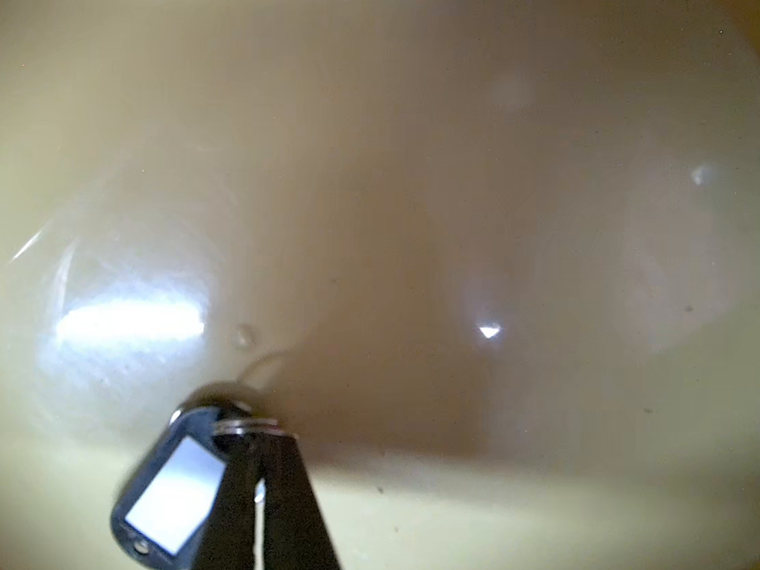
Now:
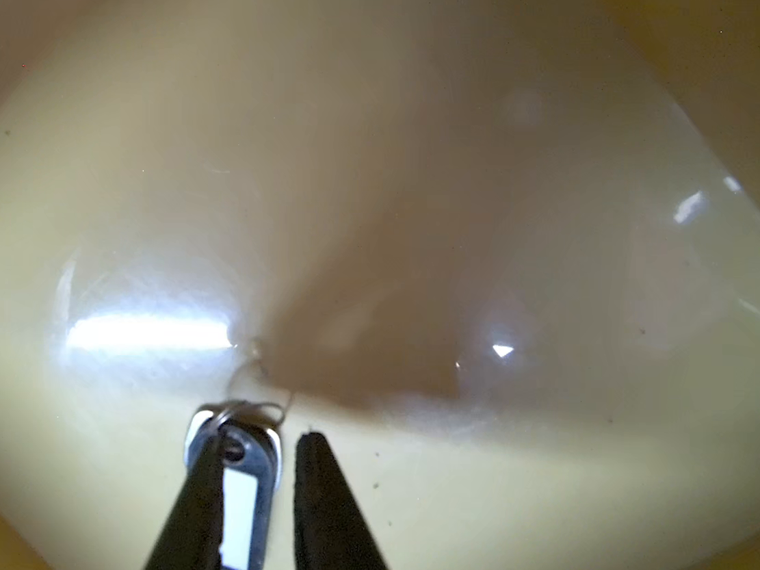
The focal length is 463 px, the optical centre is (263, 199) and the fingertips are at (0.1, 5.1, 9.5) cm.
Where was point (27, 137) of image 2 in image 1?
out of view
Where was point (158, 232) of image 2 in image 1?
[128, 205]
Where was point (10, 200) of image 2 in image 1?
out of view
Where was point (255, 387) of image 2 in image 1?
[242, 380]
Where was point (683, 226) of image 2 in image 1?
[702, 191]
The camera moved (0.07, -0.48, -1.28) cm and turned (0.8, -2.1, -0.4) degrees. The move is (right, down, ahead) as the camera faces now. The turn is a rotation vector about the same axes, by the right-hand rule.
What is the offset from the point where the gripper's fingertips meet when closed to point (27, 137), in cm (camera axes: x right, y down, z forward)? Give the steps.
In image 1: out of view, so can't triangulate
Estimated depth ≈ 10.9 cm
Right of the camera = (x − centre x) × depth ÷ focal length = (27 − 263) × 10.9 ÷ 463 = -5.6 cm
Down from the camera = (y − centre y) × depth ÷ focal length = (137 − 199) × 10.9 ÷ 463 = -1.5 cm
Offset = (right, down, depth) − fingertips = (-5.6, -1.5, 10.9) − (0.1, 5.1, 9.5) = (-5.7, -6.6, 1.4) cm
Is that point where the fingertips would close? no
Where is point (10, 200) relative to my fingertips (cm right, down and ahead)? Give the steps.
In image 1: out of view, so can't triangulate
Estimated depth ≈ 11.3 cm
Right of the camera = (x − centre x) × depth ÷ focal length = (10 − 263) × 11.3 ÷ 463 = -6.2 cm
Down from the camera = (y − centre y) × depth ÷ focal length = (200 − 199) × 11.3 ÷ 463 = 0.0 cm
Offset = (right, down, depth) − fingertips = (-6.2, 0.0, 11.3) − (0.1, 5.1, 9.5) = (-6.3, -5.1, 1.8) cm
Is that point where the fingertips would close? no
